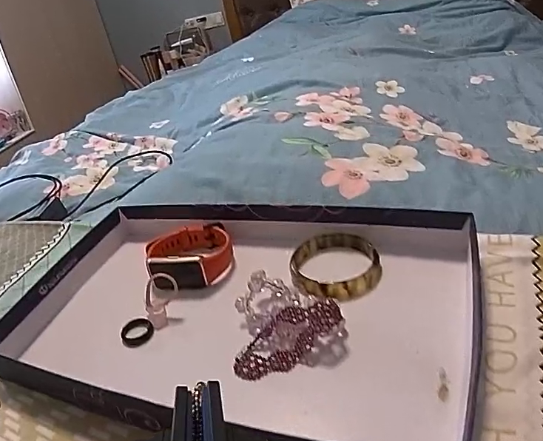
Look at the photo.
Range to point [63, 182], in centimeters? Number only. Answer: 86
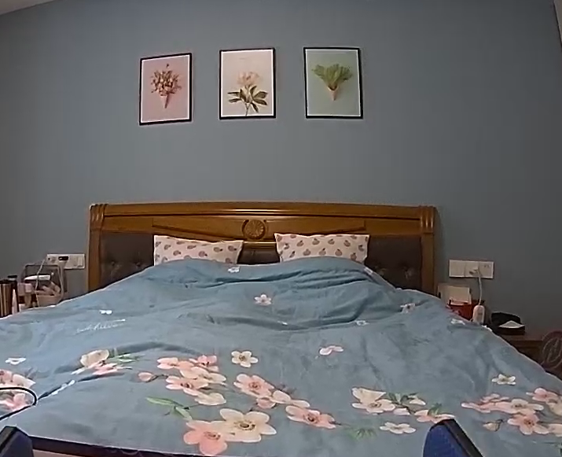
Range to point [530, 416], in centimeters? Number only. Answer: 75
